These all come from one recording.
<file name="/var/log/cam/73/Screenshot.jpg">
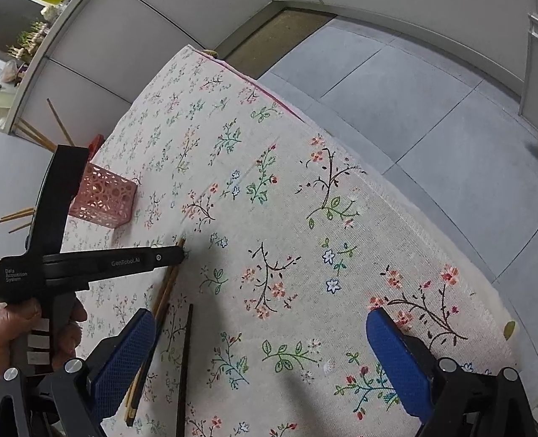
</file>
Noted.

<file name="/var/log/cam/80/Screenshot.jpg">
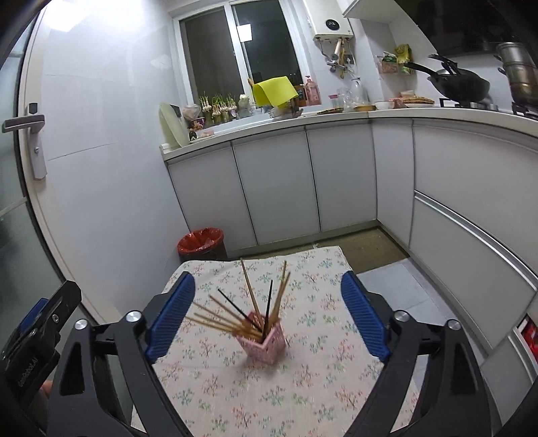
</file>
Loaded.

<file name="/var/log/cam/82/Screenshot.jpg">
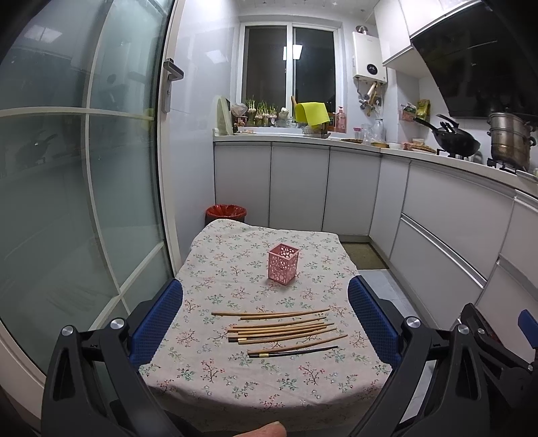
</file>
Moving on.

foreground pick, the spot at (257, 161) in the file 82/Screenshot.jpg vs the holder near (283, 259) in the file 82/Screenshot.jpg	the holder near (283, 259) in the file 82/Screenshot.jpg
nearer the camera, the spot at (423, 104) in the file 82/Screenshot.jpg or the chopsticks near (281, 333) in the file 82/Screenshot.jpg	the chopsticks near (281, 333) in the file 82/Screenshot.jpg
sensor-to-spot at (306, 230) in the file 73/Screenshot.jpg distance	177 mm
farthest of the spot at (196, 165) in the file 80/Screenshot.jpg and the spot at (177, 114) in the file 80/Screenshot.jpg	the spot at (177, 114) in the file 80/Screenshot.jpg
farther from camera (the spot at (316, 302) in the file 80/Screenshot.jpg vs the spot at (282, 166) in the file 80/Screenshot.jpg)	the spot at (282, 166) in the file 80/Screenshot.jpg
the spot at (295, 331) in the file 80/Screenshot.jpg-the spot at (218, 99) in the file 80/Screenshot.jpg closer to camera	the spot at (295, 331) in the file 80/Screenshot.jpg
